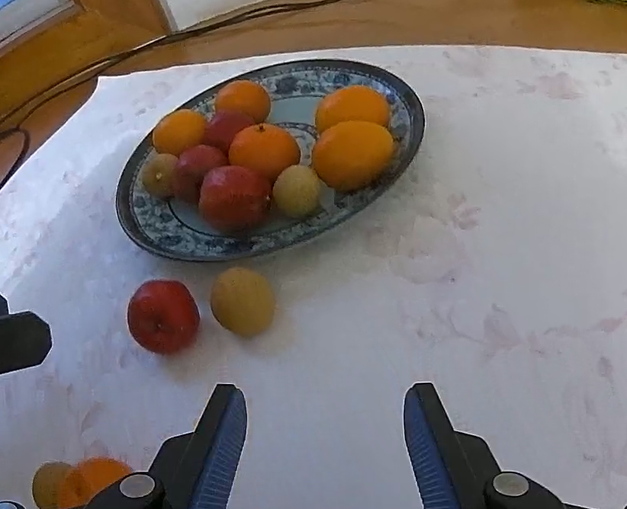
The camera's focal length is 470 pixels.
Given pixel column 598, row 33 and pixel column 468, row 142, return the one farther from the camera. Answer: pixel column 598, row 33
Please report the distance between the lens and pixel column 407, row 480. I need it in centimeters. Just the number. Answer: 14.0
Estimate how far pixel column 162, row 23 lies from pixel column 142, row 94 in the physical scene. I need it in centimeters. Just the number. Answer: 18.6
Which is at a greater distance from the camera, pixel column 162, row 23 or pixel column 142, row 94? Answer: pixel column 162, row 23
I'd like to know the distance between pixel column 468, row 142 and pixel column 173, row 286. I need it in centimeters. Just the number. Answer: 16.7
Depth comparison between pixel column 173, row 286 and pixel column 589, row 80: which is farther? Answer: pixel column 589, row 80
